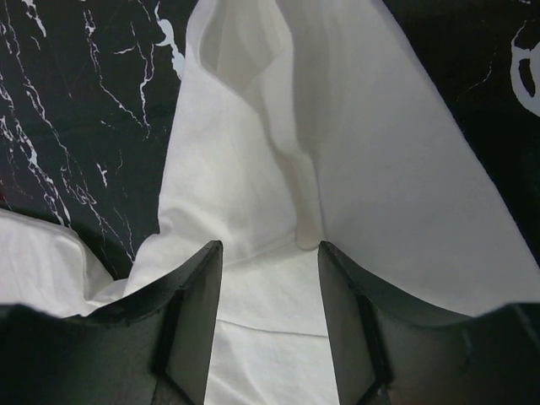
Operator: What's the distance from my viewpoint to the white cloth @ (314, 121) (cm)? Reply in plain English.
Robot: By my estimate, the white cloth @ (314, 121) is 13.7 cm from the camera.
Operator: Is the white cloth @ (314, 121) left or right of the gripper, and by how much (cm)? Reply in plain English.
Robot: With respect to the gripper tips, the lateral displacement of the white cloth @ (314, 121) is 1.9 cm to the right.
